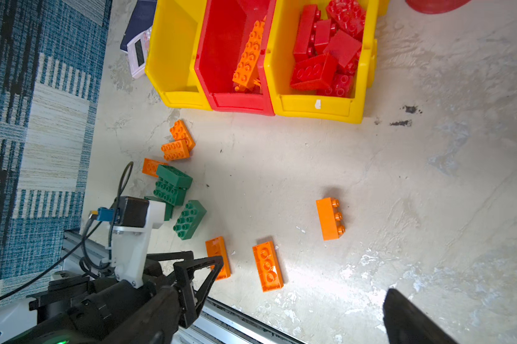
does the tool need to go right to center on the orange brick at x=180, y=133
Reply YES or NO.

NO

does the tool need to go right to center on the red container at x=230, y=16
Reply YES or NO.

NO

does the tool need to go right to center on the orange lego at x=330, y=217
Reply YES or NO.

YES

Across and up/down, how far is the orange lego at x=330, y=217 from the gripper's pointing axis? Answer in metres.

right: 0.065, down: 0.065

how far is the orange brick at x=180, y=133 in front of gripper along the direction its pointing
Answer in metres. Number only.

0.356

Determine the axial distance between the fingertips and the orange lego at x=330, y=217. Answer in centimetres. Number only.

15.5

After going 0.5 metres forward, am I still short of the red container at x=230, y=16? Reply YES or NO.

NO

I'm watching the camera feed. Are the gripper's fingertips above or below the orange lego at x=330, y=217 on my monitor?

below

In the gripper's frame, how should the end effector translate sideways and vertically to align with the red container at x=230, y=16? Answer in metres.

left: 0.075, up: 0.162

